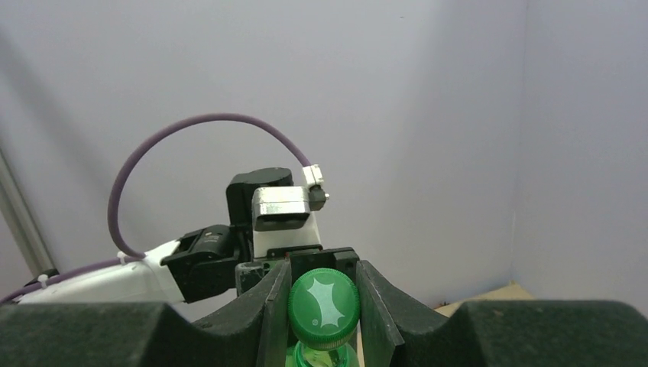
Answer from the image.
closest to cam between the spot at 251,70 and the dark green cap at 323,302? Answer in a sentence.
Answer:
The closer one is the dark green cap at 323,302.
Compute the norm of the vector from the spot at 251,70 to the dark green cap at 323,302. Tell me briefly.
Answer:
Close to 59.9 centimeters.
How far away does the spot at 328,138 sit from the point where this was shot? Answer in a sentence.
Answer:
It's 70.4 centimeters away.
